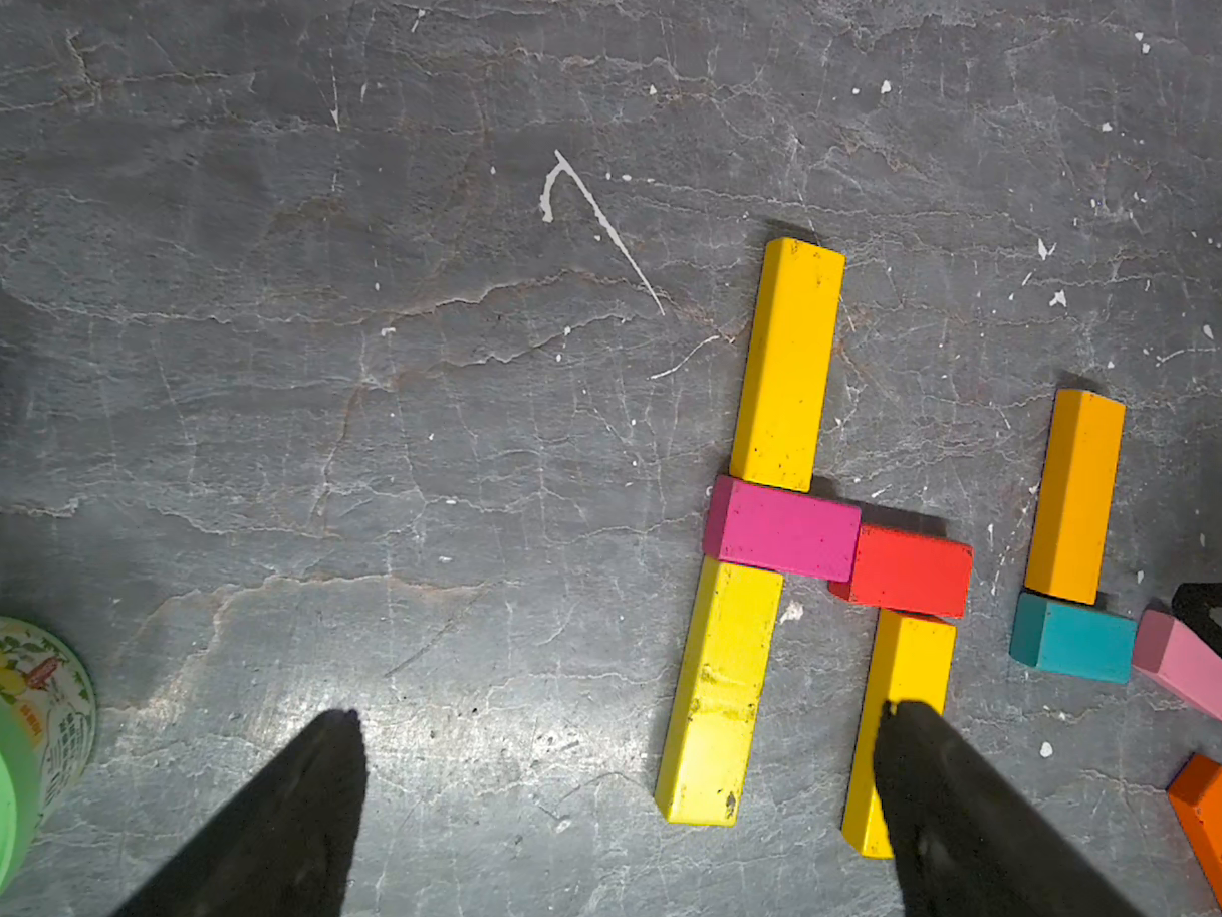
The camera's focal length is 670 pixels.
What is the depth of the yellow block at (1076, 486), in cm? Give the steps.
Actual size ≈ 9.0 cm
Opposite edges: (1059, 598), (1092, 393)
Size in pixels = √((1092 - 1059)² + (598 - 393)²) = 208 px
Distance from the camera = focal length · actual size / size in pixels = 670 · 9.0 / 208 = 29.0 cm
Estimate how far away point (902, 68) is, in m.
0.301
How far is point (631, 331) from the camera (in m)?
0.258
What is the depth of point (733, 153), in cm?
27.3
